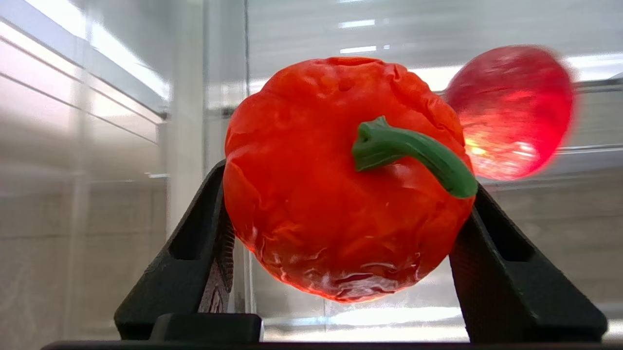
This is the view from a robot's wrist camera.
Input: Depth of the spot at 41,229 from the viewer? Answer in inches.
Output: roughly 45.9 in
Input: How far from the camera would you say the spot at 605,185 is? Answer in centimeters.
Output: roughly 102.9 cm
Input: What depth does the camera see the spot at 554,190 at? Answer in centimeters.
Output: roughly 104.0 cm
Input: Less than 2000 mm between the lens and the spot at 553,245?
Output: yes
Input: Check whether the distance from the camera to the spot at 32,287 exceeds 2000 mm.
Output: no
